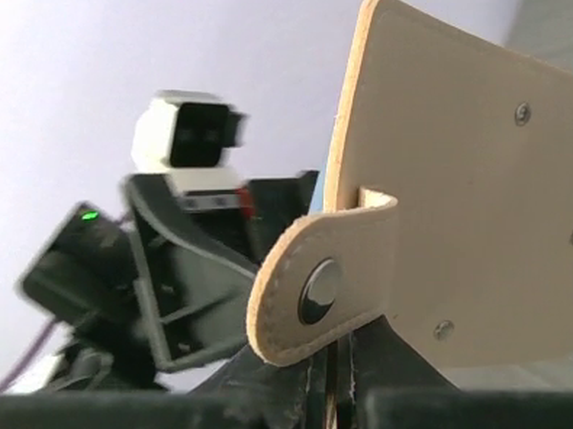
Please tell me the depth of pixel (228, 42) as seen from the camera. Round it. Around 0.84 m
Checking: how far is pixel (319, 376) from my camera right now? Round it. Around 0.08 m
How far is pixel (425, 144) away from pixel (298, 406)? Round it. Around 0.08 m
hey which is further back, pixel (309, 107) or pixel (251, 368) Pixel (309, 107)
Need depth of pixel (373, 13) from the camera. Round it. Around 0.12 m
